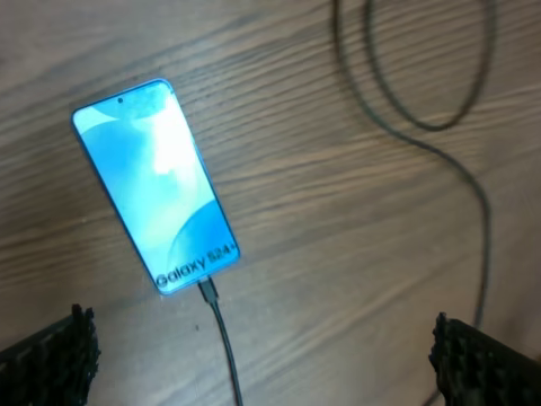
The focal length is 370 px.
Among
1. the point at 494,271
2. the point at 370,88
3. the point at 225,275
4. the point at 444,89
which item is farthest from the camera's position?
the point at 494,271

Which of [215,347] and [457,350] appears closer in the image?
[457,350]

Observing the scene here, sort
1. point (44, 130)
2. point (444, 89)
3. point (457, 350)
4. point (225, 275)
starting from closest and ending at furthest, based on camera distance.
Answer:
point (457, 350)
point (44, 130)
point (225, 275)
point (444, 89)

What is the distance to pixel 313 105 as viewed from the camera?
1.063 feet

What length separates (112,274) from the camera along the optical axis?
0.288 meters

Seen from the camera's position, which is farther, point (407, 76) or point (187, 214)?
point (407, 76)

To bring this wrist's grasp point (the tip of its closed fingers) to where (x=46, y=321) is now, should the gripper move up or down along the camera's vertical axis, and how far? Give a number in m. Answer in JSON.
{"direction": "down", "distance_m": 0.057}

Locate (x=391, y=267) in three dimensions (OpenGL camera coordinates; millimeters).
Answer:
(125, -67, -379)

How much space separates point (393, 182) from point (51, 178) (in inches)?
11.79

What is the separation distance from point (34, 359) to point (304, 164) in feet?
0.912

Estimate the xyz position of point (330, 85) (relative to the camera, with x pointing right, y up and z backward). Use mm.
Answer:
(54, 105, -327)

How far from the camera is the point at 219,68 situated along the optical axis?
0.958 ft

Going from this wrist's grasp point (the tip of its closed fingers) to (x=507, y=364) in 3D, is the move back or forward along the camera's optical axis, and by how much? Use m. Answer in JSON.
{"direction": "back", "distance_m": 0.026}

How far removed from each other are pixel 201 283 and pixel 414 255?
225 mm

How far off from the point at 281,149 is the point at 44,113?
0.596 ft

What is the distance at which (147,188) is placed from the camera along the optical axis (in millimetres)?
280

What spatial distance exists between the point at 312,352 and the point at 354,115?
233 millimetres

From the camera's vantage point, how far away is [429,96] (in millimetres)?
364

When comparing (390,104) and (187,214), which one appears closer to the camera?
(187,214)

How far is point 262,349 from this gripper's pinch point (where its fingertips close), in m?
0.268

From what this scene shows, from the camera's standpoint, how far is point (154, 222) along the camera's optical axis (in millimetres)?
285

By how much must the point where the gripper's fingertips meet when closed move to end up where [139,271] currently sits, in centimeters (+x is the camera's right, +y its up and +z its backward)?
(-10.4, -2.1, -19.9)

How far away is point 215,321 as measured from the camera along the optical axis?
0.323 metres

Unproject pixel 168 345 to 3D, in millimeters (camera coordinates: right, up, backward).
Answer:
(-87, -122, -311)

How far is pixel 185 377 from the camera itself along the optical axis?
1.052 ft

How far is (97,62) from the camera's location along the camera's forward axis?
26.3cm

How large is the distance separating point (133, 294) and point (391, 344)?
0.273 m
